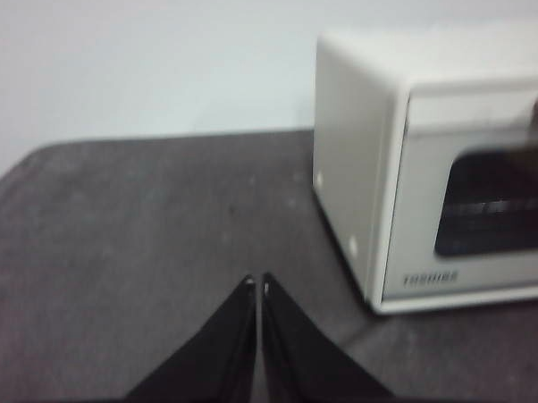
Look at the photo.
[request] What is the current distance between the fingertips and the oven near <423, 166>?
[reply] 15.9 centimetres
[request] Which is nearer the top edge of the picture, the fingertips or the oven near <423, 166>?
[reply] the oven near <423, 166>
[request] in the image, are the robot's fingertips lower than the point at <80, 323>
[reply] no
